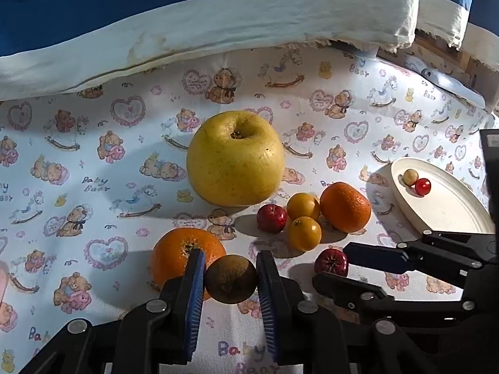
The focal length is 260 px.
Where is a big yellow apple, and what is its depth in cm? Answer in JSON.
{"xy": [234, 157], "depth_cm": 19.4}
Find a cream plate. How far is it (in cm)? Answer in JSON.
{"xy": [450, 207], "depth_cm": 27.1}
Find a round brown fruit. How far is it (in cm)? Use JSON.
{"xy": [230, 280], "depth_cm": 11.0}
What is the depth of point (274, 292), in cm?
8.7
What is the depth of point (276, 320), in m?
0.073
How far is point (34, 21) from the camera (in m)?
0.120
